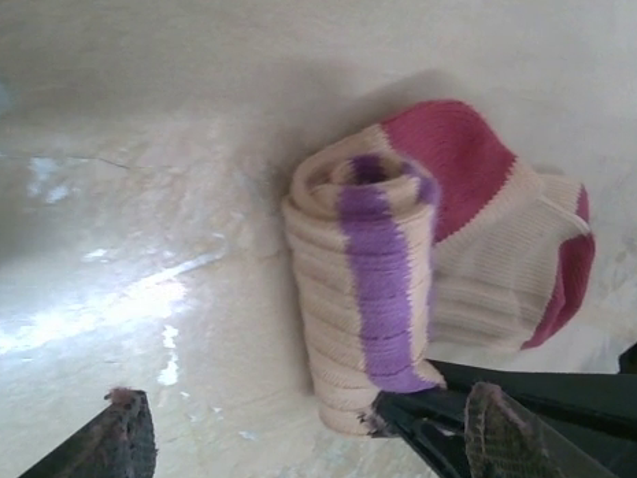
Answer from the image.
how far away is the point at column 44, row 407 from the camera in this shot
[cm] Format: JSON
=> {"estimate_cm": 13.0}
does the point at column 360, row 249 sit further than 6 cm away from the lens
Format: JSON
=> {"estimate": true}
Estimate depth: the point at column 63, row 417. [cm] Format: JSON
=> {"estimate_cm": 13.5}
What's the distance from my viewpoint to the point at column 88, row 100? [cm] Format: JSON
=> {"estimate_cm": 11.5}
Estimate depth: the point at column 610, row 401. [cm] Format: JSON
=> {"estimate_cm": 15.7}
